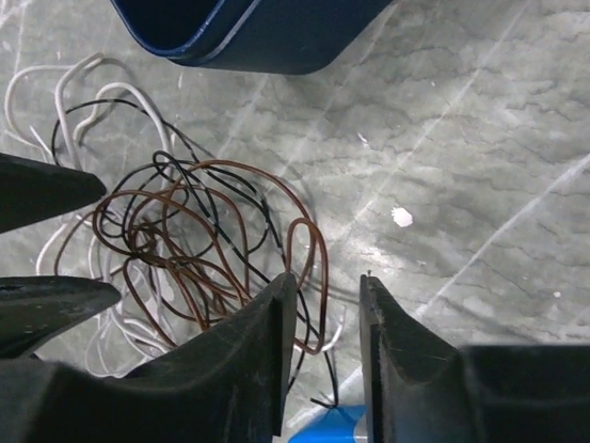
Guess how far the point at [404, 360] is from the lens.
3.0 inches

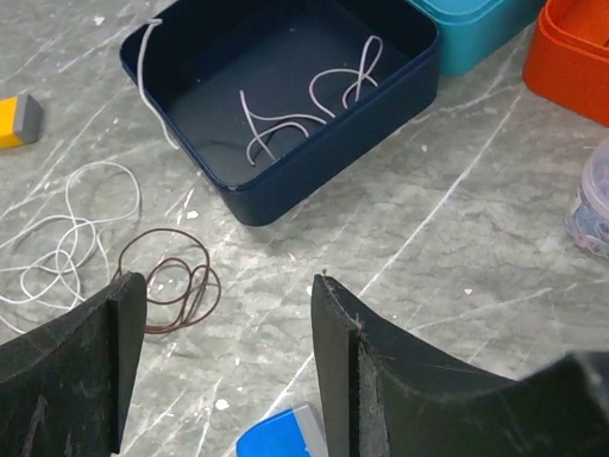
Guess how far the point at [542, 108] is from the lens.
14.9 inches

